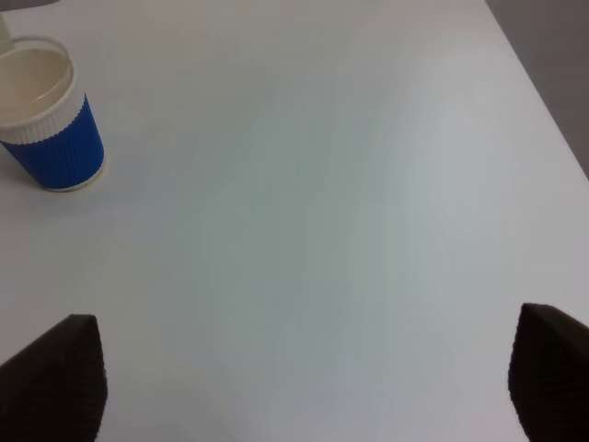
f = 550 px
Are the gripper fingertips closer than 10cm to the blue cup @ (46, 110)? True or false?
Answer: False
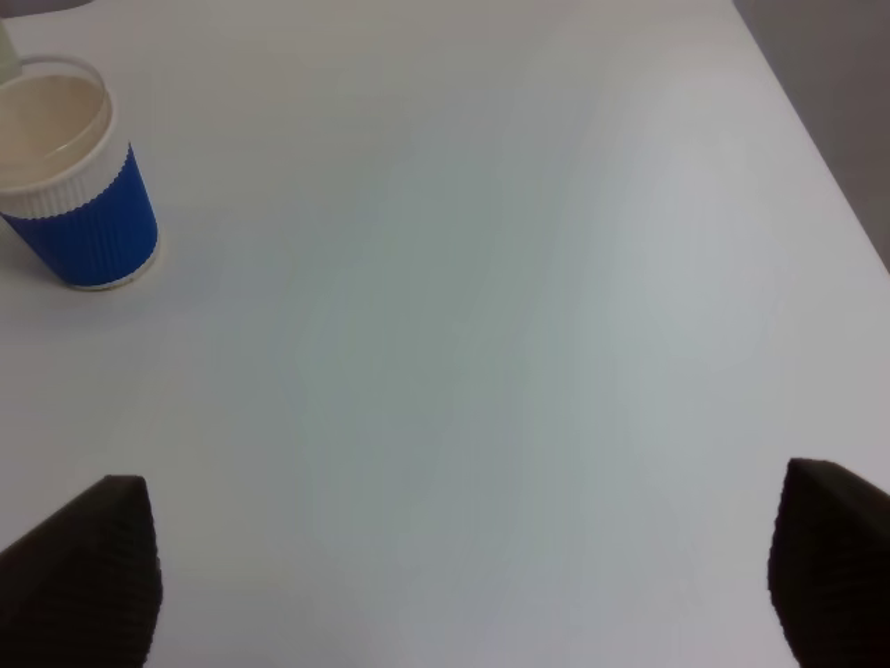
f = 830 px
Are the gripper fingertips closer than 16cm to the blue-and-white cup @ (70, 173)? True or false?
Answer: False
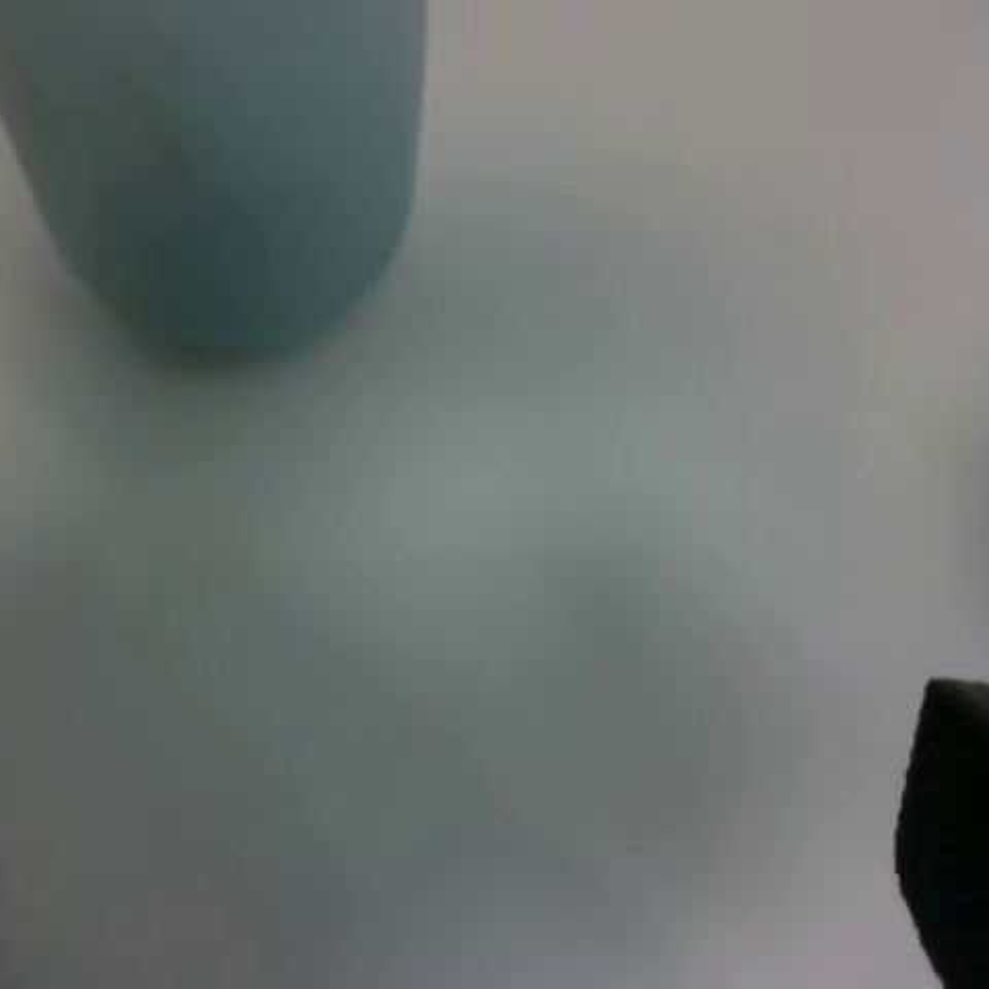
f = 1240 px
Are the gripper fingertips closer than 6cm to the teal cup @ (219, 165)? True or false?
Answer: False
